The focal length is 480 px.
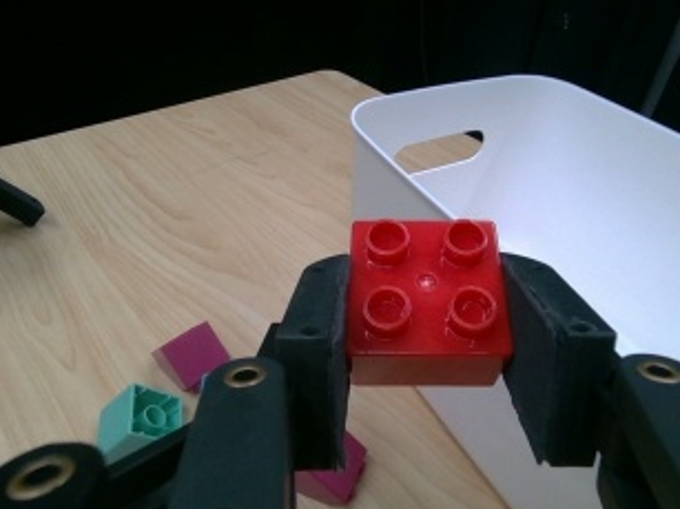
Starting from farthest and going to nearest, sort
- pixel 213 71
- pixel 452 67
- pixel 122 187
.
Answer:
pixel 452 67 → pixel 213 71 → pixel 122 187

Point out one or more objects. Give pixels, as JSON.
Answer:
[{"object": "red brick", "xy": [426, 297]}]

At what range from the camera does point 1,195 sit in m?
0.397

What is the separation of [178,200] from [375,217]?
252 mm

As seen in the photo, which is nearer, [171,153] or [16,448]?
[16,448]

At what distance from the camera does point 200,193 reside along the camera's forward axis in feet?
1.516

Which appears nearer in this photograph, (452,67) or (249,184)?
(249,184)

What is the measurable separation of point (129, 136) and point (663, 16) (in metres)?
1.963

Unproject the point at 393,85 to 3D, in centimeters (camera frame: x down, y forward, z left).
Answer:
(-57.5, 162.7, -18.3)

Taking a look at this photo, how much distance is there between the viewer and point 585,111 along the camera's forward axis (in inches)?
12.38

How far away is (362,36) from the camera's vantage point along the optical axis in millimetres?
1519

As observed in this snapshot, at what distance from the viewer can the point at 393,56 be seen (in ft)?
5.124

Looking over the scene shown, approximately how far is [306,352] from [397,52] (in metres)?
1.643

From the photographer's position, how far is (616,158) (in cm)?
30.4

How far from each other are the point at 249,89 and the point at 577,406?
0.644 metres

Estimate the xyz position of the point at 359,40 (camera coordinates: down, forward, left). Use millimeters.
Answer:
(-678, 1530, -66)

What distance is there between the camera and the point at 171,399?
286 mm

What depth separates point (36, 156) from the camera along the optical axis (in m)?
0.500
